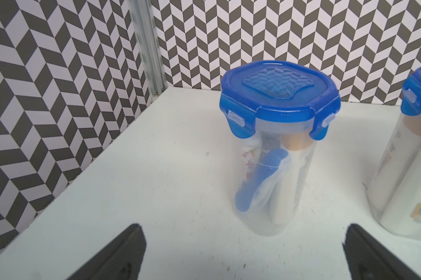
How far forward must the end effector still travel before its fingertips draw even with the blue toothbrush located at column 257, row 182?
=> Approx. 6.7 cm.
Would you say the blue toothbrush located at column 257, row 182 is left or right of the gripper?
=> Right.
